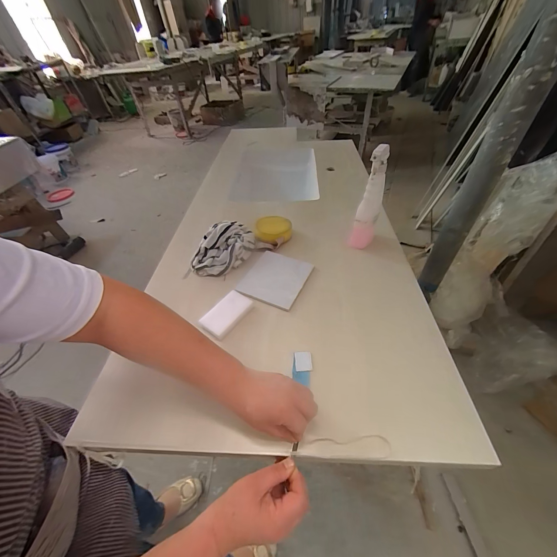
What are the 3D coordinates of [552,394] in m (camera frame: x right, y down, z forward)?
(1.102, 0.467, 1.028)

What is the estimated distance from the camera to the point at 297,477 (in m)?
0.339

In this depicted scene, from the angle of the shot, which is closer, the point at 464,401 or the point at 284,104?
the point at 464,401

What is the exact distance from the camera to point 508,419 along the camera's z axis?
1.003 m

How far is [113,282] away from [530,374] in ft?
4.706

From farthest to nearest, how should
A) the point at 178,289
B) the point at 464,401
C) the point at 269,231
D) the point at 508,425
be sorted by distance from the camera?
1. the point at 508,425
2. the point at 269,231
3. the point at 178,289
4. the point at 464,401

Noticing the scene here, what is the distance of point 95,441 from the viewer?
15.13 inches

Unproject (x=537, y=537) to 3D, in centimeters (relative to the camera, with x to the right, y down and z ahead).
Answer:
(82.0, 81.8, 80.6)

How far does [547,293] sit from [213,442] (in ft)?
4.872

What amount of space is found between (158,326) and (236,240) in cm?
36.3

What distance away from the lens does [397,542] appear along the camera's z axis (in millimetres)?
820

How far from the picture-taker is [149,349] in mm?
337

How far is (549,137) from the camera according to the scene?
3.888 feet

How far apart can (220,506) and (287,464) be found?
9.4 centimetres

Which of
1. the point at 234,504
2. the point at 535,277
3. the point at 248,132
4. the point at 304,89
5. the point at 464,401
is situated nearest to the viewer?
the point at 234,504

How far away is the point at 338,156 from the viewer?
1.071 m

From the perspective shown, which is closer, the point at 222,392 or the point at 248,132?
the point at 222,392

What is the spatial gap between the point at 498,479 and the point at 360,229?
106.6cm

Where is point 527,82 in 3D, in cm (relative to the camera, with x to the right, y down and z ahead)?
(59.2, -46.6, 60.6)

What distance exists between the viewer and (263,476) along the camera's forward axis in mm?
334

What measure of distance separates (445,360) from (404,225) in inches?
70.15

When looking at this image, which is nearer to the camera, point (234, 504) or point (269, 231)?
point (234, 504)

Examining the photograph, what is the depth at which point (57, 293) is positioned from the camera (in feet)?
0.877
